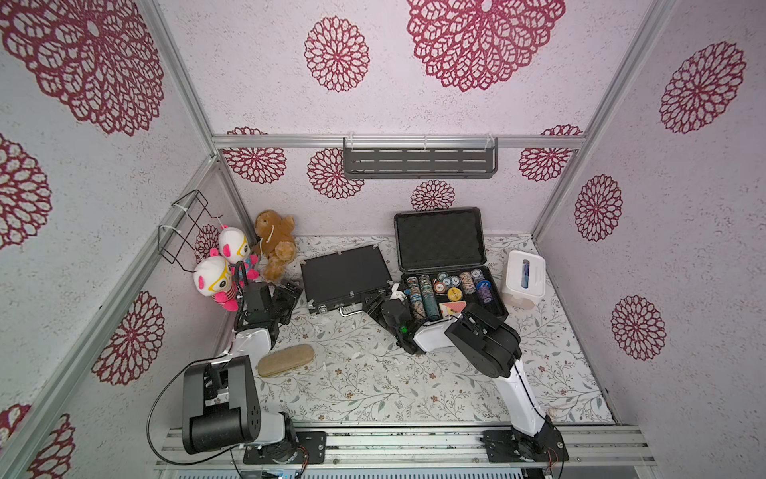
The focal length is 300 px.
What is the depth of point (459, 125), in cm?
93.1
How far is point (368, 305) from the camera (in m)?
0.906
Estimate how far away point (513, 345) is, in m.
0.575
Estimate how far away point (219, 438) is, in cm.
42.7
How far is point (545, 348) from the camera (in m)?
0.934
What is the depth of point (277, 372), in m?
0.867
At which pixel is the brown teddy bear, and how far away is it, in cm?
(275, 239), 111.2 cm
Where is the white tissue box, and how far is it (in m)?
(525, 275), 1.048 m
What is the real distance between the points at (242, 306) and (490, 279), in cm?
79.7
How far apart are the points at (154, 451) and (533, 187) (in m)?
1.249
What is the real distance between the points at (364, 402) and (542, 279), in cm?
69.7
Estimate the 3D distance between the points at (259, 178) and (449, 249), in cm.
73.1
